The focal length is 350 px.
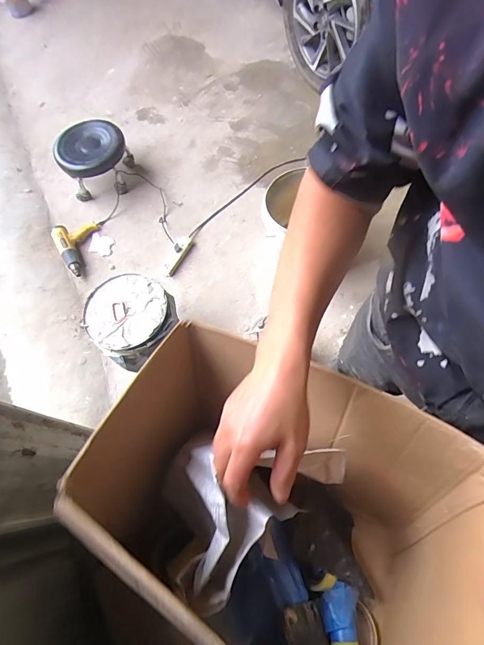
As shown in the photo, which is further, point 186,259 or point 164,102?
point 164,102

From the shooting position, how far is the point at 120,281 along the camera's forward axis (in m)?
1.163

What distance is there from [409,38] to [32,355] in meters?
1.547

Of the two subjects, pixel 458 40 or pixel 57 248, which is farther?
pixel 57 248

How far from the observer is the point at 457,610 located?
0.340 metres

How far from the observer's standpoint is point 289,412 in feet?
1.026

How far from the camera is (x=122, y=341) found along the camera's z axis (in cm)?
106.7

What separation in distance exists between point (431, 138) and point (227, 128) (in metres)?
2.018

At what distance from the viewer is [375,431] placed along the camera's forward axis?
43.0 centimetres

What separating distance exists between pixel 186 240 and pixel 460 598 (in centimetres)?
144.8

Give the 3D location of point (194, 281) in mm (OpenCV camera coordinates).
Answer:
(-205, -176, 1514)

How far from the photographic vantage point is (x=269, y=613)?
45.8 centimetres

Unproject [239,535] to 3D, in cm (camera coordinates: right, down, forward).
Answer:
(-0.3, 25.0, 41.4)

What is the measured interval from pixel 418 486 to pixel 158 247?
4.679ft

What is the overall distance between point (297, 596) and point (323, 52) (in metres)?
2.205

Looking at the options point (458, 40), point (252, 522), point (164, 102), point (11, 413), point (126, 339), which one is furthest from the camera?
point (164, 102)

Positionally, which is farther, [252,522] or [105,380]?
[105,380]

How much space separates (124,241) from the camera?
1672 mm

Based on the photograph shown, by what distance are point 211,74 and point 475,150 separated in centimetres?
253.9

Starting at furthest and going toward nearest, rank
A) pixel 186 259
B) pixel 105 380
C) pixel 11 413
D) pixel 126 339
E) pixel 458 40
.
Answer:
pixel 186 259 > pixel 105 380 > pixel 126 339 > pixel 11 413 > pixel 458 40

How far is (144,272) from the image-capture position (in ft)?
5.204

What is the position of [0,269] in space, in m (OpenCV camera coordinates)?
(-1.087, -0.240, 1.595)

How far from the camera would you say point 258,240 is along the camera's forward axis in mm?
1615
